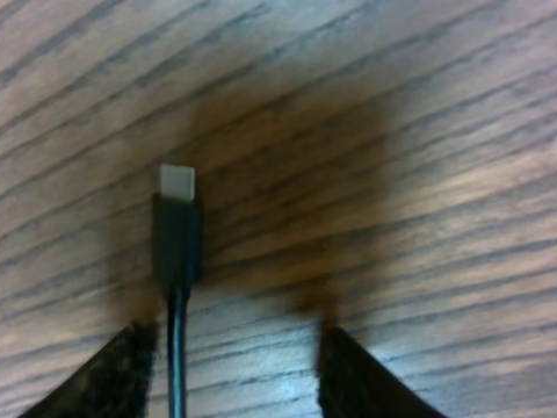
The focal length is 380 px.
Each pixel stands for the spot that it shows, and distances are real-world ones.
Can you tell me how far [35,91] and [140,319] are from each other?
61 millimetres

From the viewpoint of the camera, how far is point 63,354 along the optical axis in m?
0.10

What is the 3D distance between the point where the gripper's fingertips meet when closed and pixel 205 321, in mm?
11

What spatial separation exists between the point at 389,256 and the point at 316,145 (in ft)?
0.10

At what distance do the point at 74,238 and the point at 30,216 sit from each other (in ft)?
0.04

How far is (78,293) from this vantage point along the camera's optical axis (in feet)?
0.31

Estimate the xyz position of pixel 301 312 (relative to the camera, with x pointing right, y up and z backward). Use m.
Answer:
(0.006, -0.026, -0.097)

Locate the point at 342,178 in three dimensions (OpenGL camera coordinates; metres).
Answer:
(0.014, 0.007, -0.087)

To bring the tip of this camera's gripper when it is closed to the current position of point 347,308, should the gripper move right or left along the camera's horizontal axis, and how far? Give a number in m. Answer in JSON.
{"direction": "right", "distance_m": 0.026}

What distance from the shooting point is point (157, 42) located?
78mm

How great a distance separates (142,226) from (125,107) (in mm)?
28

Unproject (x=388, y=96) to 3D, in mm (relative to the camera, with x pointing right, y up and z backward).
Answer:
(23, 24, -83)

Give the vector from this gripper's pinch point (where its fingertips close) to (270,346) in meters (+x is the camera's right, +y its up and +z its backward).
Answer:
(0.007, -0.002, -0.005)

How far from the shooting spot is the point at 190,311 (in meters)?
0.10

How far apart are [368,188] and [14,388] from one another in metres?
0.11

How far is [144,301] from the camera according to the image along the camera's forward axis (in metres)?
0.10

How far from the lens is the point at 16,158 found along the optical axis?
84 mm

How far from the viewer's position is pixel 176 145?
8.4cm

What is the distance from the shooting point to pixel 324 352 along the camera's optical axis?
96 mm

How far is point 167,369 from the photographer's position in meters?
0.09

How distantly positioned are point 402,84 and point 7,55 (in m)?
0.09
